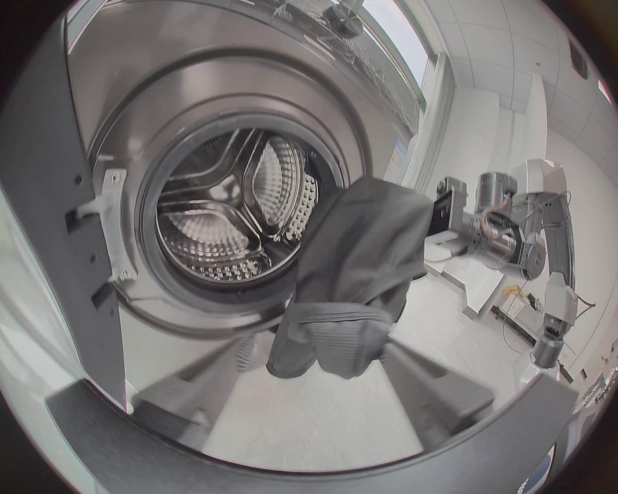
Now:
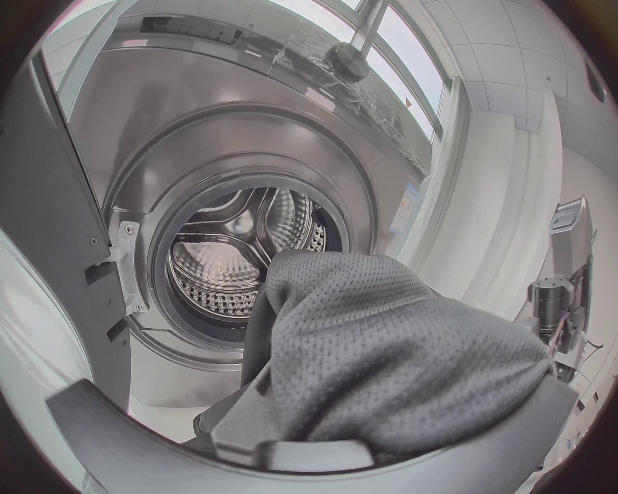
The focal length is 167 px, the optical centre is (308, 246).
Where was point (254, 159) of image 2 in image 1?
[251, 100]
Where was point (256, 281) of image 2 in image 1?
[246, 250]
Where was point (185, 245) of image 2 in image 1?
[169, 217]
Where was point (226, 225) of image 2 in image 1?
[211, 191]
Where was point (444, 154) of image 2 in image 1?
[426, 126]
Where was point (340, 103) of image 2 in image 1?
[335, 54]
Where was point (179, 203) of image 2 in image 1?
[172, 144]
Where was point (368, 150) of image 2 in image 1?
[361, 102]
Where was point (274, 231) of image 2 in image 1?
[260, 197]
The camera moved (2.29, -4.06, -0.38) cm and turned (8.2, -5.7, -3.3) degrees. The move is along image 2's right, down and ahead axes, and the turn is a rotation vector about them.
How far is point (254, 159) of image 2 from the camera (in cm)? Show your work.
Same point in image 1: (251, 100)
Lens distortion: too large to triangulate
Estimated depth ≈ 16.5 cm
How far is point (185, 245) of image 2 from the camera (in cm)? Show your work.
Same point in image 1: (169, 217)
Lens distortion: too large to triangulate
Estimated depth ≈ 41.3 cm
